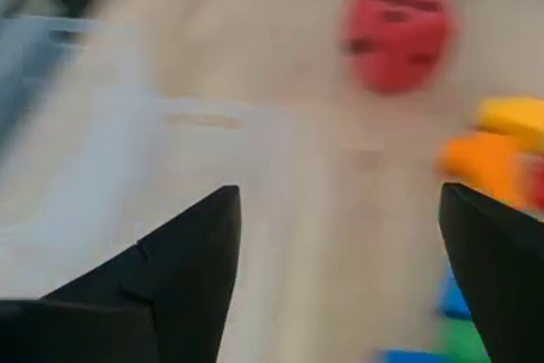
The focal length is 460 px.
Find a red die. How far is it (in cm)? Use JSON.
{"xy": [398, 24], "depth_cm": 37.7}
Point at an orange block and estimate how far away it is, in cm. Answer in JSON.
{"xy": [480, 156], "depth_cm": 34.8}
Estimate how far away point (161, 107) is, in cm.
43.5
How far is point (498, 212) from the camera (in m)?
0.09
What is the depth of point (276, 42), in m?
0.48
